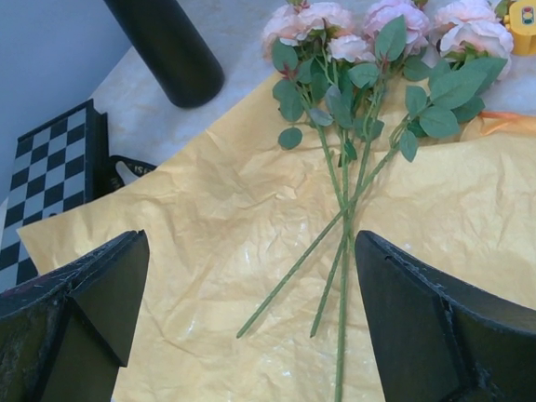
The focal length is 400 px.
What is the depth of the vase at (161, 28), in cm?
54.4
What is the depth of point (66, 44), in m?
0.746
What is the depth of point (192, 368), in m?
0.408
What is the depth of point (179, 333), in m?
0.433
